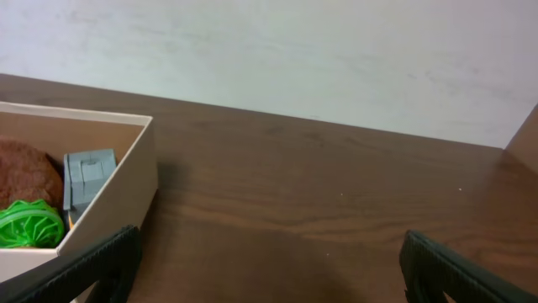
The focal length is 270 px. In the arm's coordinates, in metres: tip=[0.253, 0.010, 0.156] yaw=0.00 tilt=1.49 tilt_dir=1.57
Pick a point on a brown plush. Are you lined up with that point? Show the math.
Brown plush: pixel (30, 180)
Where the gripper would land if lowered vertically: below the image
Gap right in the image ≈ -0.209 m
Gap up in the image ≈ 0.133 m
Image right, in the arm's axes = (cos(yaw), sin(yaw)) = (cos(0.00), sin(0.00)) = (1.000, 0.000)
Image up, in the arm's axes = (-sin(yaw), cos(yaw)) = (0.000, 1.000)
Move = gap right * image right + gap up * image up = -0.209 * (1.000, 0.000) + 0.133 * (0.000, 1.000) = (-0.209, 0.133) m
Target = tip + move = (0.253, 0.010) + (-0.209, 0.133) = (0.044, 0.143) m
Length of the move = sqrt((-0.209)^2 + 0.133^2) = 0.248 m
Lined up (within 0.02 m)? 0.248 >= 0.02, so no
